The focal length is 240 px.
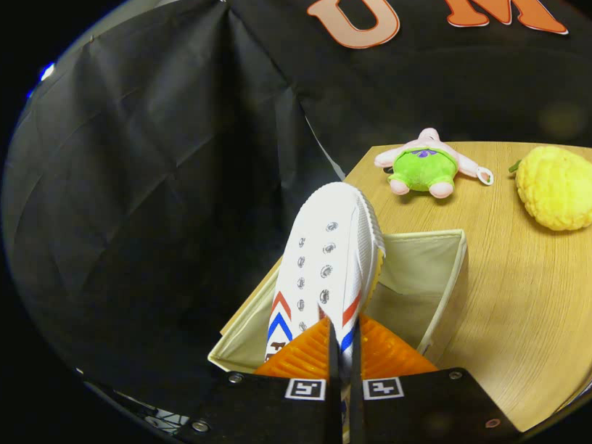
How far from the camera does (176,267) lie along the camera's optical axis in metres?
0.75

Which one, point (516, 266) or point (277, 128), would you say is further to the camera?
point (277, 128)

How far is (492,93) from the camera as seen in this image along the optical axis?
1.244 ft

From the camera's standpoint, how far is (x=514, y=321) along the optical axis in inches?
7.30

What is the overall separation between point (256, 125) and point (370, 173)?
0.50m

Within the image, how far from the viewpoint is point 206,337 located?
31.32 inches

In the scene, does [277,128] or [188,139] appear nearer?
[188,139]

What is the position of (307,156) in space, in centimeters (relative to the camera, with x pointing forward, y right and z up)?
(97.6, 4.0, 31.8)

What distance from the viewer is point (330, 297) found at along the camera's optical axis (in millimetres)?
132

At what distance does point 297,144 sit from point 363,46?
1.712 feet

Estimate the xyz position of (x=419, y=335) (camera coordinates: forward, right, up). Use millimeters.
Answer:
(246, 151, -173)

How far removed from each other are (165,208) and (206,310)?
0.44 metres

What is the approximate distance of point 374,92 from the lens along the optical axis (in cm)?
67.5

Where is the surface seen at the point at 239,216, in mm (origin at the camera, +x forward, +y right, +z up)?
(869, -210, 22)

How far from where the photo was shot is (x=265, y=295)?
0.820ft

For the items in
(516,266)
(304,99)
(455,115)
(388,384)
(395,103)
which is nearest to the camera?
(388,384)

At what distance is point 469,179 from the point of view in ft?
1.33

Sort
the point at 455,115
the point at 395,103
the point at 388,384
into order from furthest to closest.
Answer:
the point at 395,103, the point at 455,115, the point at 388,384

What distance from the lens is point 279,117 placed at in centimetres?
87.2

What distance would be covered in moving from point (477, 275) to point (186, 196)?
0.83 m

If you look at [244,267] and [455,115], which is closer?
[455,115]

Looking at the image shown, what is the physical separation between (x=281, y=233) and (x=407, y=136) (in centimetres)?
65.3

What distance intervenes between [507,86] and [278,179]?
0.88 metres
